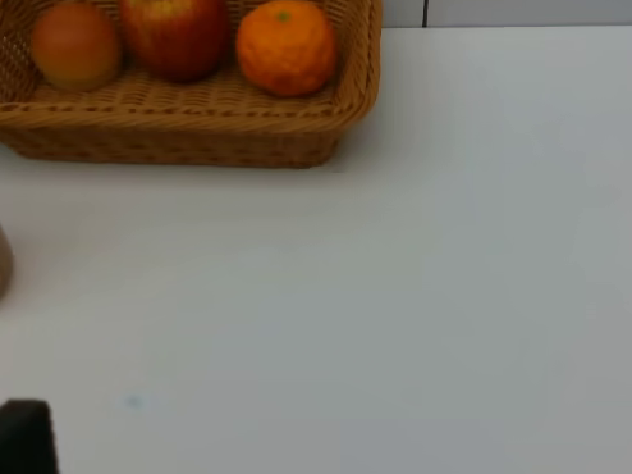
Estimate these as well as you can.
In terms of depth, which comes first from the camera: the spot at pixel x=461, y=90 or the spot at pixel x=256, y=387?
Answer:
The spot at pixel x=256, y=387
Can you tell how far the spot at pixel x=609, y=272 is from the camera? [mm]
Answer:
497 mm
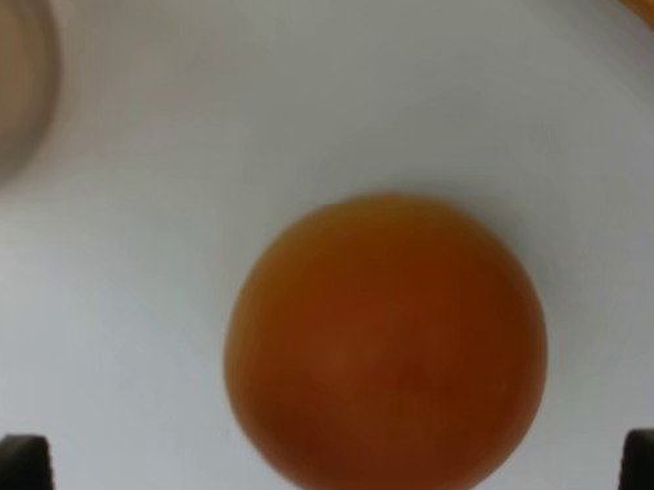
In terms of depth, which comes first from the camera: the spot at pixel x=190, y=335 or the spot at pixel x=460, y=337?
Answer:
The spot at pixel x=460, y=337
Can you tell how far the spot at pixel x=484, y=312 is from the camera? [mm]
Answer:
159 mm
